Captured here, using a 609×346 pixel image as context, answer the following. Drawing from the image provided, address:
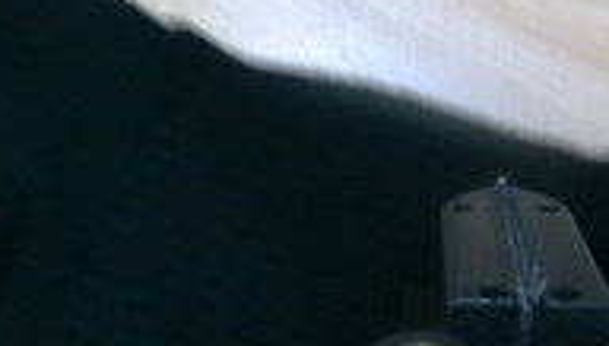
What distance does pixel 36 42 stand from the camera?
140 millimetres

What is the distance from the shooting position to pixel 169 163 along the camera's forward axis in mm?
116

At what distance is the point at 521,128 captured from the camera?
0.127 meters

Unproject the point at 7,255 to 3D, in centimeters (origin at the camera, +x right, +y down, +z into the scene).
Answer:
(-4.3, 1.2, 11.0)

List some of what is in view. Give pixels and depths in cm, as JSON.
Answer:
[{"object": "sock", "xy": [157, 220], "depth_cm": 10.9}]

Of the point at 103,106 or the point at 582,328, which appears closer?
the point at 582,328

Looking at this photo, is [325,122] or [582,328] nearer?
[582,328]

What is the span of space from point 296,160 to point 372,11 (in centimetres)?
4.8

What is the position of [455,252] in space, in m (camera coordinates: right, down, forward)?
(0.019, 0.010, 0.086)

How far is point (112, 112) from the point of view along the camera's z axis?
0.126m

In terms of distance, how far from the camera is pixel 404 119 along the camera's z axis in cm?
12.1

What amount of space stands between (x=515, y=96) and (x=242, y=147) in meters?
0.054

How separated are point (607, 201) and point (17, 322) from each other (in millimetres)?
88

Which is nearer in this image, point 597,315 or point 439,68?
point 597,315

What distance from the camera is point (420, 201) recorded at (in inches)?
4.10

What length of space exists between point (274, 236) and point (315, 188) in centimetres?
1.0

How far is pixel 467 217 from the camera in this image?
3.70 inches

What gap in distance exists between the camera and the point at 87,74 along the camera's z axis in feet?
0.437
